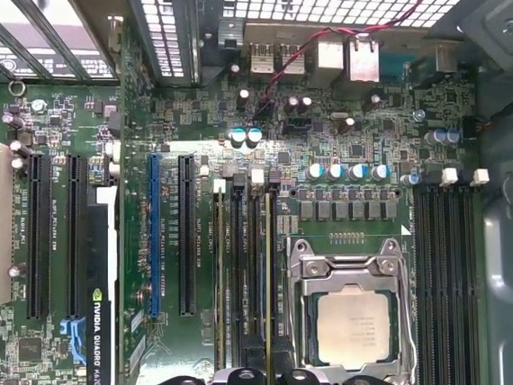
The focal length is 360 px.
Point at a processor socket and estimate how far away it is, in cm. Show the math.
Position in the image: (349, 325)
Endpoints: (288, 313), (409, 313)
Size in pixels = 409 - 288 = 121 px
True size ≈ 7.4 cm
Distance from the camera = focal length · true size / size in pixels = 360 · 7.4 / 121 = 22.0 cm
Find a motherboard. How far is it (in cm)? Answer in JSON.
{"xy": [335, 147], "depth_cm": 21.9}
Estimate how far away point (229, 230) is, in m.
0.208
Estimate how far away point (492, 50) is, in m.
0.176
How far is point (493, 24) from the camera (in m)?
0.166
